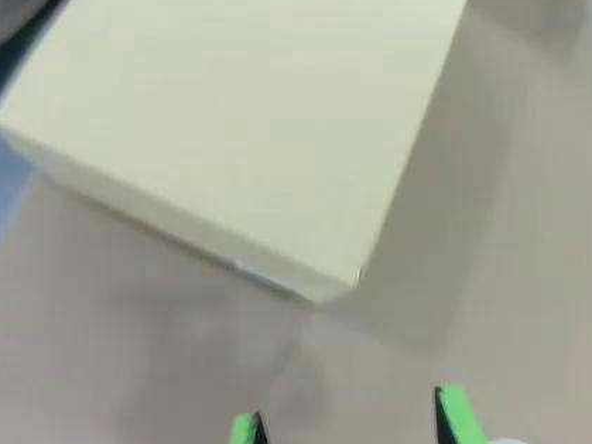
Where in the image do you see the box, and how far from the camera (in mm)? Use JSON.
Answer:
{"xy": [245, 85], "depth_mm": 268}

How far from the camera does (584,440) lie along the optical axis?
1.262 feet

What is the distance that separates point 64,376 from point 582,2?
652 mm

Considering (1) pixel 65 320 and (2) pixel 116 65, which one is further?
(1) pixel 65 320

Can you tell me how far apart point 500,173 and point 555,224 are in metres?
0.071

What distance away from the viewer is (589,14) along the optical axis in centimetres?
49.9

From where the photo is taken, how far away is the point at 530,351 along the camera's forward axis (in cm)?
39.4

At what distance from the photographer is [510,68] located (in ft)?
1.493

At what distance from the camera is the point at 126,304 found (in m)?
0.356

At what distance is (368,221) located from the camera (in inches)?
10.39

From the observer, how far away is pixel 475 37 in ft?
1.498

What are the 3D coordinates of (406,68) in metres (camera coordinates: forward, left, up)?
(0.289, -0.064, 0.092)

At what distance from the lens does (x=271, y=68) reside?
0.895ft

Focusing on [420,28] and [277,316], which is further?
[277,316]

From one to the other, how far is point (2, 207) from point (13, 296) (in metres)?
0.977

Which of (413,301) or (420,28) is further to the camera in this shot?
(413,301)

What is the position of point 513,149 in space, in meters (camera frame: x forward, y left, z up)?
(0.434, -0.196, 0.070)

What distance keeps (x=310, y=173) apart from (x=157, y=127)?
0.269 ft
